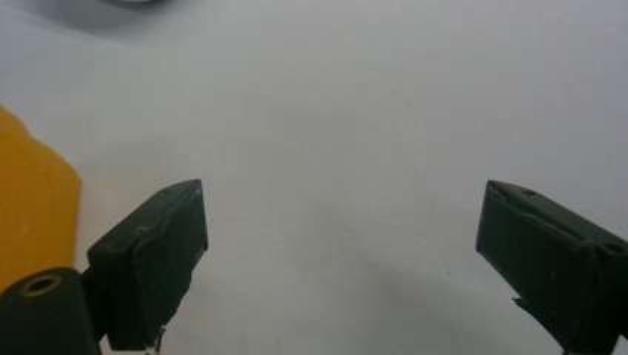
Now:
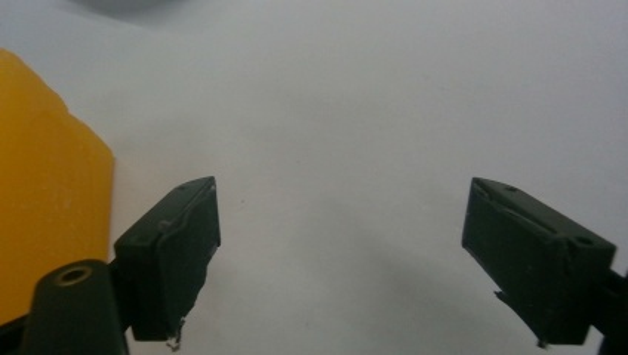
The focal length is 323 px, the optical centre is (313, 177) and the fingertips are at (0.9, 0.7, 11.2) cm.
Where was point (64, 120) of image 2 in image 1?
[24, 143]
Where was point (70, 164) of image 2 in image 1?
[30, 189]
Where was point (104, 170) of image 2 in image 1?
[69, 193]
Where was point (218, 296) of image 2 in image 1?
[199, 309]
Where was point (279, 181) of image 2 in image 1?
[261, 192]
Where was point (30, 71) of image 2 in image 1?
out of view
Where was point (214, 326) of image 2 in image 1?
[194, 339]
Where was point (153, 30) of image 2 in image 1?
[130, 46]
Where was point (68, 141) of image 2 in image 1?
[28, 165]
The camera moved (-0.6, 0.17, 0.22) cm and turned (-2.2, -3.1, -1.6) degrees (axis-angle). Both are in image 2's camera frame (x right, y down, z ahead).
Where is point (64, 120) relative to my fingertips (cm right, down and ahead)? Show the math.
Match in image 1: (24, 143)
Lens distortion: small
Corrected for the turn = (24, 143) rotated by (2.2, 3.1, 1.6) degrees = (54, 125)
Disparity in x = 54 - 64 = -10 px
Pixels from centre = 54 - 313 = -259 px
Depth = (focal length * move right - pixels from centre * move ahead) / disparity = (323 * (-0.6) - (-259) * 0.22) / (-10) = (-193.8 - (-56.98)) / (-10) = -136.82 / (-10) = 13.7 cm
Right of the camera = (x - centre x) * depth / focal length = (64 - 313) * 13.7 / 323 = -10.6 cm
Down from the camera = (y - centre y) * depth / focal length = (120 - 177) * 13.7 / 323 = -2.4 cm
Offset = (right, down, depth) - fingertips = (-10.6, -2.4, 13.7) - (0.9, 0.7, 11.2) = (-11.5, -3.1, 2.5) cm
Between the fingers? no
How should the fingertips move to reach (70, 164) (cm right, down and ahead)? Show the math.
Match in image 1: (30, 189)
Lens distortion: small
Corrected for the turn = (30, 189) rotated by (2.2, 3.1, 1.6) degrees = (60, 169)
Disparity in x = 60 - 70 = -10 px
Pixels from centre = 60 - 313 = -253 px
Depth = (focal length * move right - pixels from centre * move ahead) / disparity = (323 * (-0.6) - (-253) * 0.22) / (-10) = (-193.8 - (-55.66)) / (-10) = -138.14 / (-10) = 13.8 cm
Right of the camera = (x - centre x) * depth / focal length = (70 - 313) * 13.8 / 323 = -10.4 cm
Down from the camera = (y - centre y) * depth / focal length = (164 - 177) * 13.8 / 323 = -0.6 cm
Offset = (right, down, depth) - fingertips = (-10.4, -0.6, 13.8) - (0.9, 0.7, 11.2) = (-11.3, -1.3, 2.6) cm
Between the fingers? no
